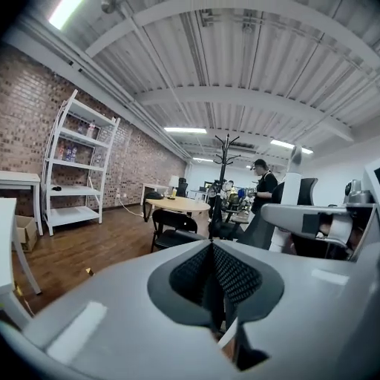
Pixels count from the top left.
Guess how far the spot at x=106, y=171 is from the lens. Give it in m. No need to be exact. 2.35
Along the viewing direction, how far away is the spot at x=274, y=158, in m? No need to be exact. 4.02
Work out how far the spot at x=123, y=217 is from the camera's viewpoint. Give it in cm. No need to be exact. 241
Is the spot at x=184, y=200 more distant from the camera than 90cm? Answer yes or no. Yes
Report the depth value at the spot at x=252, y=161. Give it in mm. 4421
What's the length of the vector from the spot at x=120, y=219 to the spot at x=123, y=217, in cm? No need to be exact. 20
